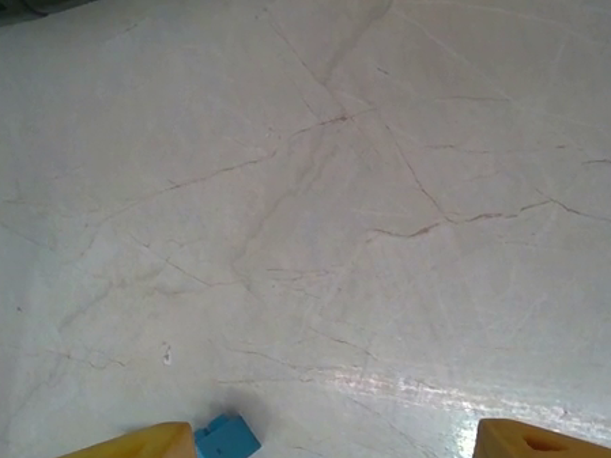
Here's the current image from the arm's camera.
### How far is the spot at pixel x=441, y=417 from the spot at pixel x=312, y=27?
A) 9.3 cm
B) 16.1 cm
B

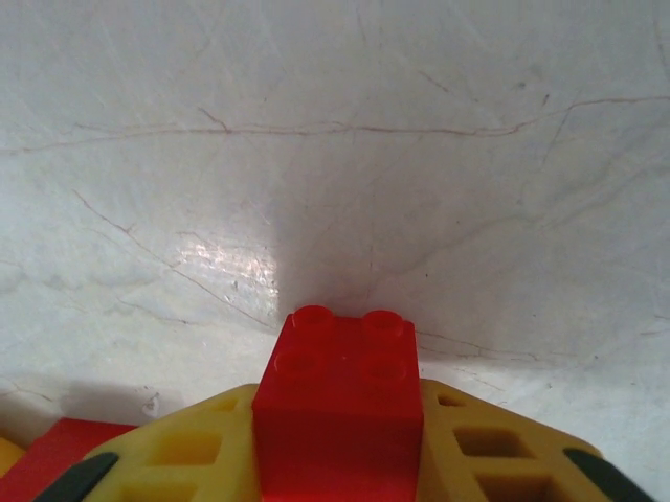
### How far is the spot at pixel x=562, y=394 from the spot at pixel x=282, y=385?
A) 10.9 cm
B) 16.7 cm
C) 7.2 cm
C

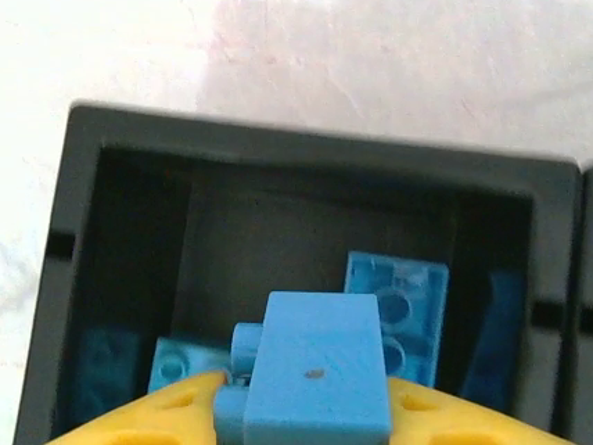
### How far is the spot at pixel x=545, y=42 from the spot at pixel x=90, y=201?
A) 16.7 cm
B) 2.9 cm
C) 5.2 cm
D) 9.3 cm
A

